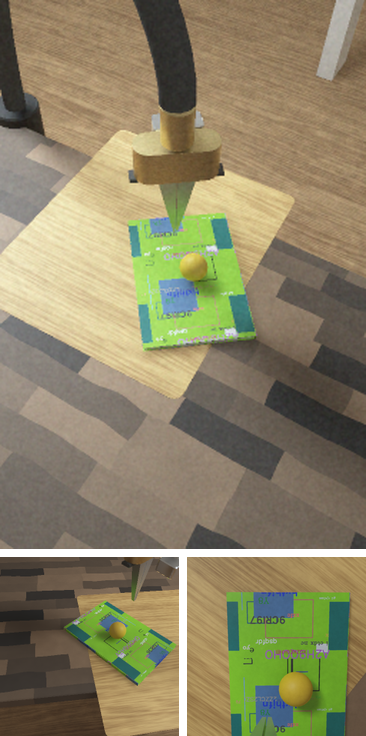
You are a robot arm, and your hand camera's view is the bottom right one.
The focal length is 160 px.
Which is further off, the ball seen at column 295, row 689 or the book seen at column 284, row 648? book
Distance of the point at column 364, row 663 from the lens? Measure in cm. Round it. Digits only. 22
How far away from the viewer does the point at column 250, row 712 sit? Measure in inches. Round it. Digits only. 9
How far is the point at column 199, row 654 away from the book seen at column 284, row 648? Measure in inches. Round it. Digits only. 5
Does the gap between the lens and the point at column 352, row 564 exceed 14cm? yes
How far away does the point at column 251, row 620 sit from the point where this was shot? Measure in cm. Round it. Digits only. 21
